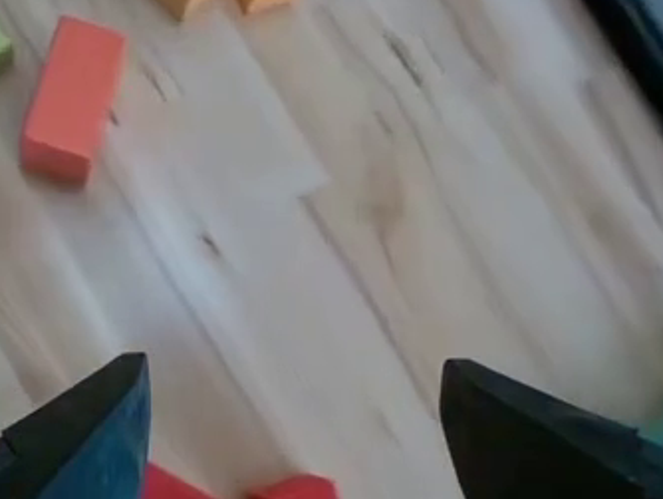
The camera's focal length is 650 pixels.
Find the gripper displacement, left-right and up-down in the camera view, that aligns it with the orange block at x=62, y=132.
Left by 3.3 inches; up by 0.7 inches.
How much more must the gripper move forward for its fingers to be level with the orange block at x=62, y=132?
6.7 inches.
